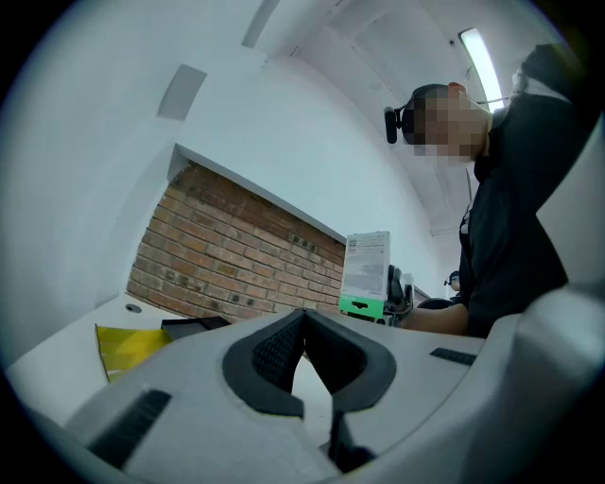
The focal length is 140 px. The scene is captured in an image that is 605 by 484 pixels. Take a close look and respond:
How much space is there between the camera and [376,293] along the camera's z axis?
18.3 centimetres

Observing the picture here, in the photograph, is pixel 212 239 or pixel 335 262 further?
pixel 335 262

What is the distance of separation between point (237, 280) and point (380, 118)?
2.471 m

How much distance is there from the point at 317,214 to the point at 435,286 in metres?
3.691

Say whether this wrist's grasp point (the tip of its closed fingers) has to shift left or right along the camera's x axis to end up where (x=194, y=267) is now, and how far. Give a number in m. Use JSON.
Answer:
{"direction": "left", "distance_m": 0.520}

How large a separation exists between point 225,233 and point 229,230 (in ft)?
0.090

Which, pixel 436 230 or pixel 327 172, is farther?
pixel 436 230

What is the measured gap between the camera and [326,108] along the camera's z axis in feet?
3.260

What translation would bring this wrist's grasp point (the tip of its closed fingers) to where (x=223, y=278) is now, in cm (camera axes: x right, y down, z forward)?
(-40.3, 13.0, 52.8)

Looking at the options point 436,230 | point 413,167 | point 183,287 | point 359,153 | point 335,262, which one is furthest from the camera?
point 436,230

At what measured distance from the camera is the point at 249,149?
0.602 meters

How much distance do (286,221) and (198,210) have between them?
48.5 centimetres

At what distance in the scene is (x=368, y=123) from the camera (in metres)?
1.478

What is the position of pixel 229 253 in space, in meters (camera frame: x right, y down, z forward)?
(-0.374, 0.064, 0.667)

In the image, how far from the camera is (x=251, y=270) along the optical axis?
0.721 metres

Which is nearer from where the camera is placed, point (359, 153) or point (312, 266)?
point (312, 266)

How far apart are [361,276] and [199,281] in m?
0.697

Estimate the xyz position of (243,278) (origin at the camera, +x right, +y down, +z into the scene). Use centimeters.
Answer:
(-31.2, 19.2, 69.1)

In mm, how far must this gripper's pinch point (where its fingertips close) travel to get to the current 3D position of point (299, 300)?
813

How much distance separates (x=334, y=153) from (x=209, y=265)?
106.9 centimetres

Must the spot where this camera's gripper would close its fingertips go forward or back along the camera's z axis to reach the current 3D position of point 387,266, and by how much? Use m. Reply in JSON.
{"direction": "forward", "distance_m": 0.080}

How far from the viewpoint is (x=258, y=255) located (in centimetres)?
74.9

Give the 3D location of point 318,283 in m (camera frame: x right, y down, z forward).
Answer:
(0.094, 0.287, 0.951)

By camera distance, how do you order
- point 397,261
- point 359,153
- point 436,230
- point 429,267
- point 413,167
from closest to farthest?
1. point 359,153
2. point 397,261
3. point 413,167
4. point 429,267
5. point 436,230

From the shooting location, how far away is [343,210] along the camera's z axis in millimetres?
928

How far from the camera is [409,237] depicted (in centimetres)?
165.9

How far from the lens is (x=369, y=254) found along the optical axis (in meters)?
0.210
